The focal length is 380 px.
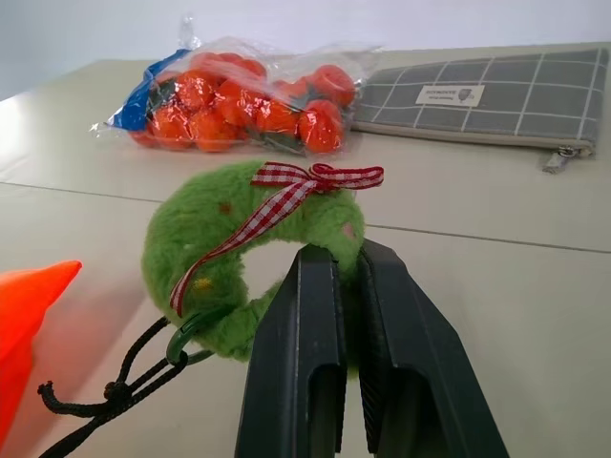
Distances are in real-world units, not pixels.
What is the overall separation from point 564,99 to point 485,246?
15.5 cm

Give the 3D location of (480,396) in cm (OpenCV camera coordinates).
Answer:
(2.7, 2.5, 5.7)

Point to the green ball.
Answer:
(243, 259)

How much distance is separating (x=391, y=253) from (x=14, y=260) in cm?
29.2

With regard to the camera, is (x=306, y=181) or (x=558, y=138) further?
(x=558, y=138)

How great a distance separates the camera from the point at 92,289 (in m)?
0.230

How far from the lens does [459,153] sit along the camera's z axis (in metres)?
0.288

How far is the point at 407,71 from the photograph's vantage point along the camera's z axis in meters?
0.351

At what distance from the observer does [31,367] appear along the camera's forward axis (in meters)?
0.190

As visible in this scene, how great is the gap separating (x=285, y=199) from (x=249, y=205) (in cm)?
1.6

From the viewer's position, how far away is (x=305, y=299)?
0.067 metres

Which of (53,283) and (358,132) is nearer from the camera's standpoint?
(53,283)

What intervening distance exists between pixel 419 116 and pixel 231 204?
0.831 ft

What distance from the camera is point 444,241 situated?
8.54 inches

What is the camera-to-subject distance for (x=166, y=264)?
10.0 centimetres

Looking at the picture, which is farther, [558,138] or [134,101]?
[134,101]

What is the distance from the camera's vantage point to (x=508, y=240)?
0.691ft

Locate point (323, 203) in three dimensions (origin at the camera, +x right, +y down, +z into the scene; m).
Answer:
(0.005, -0.006, 0.092)
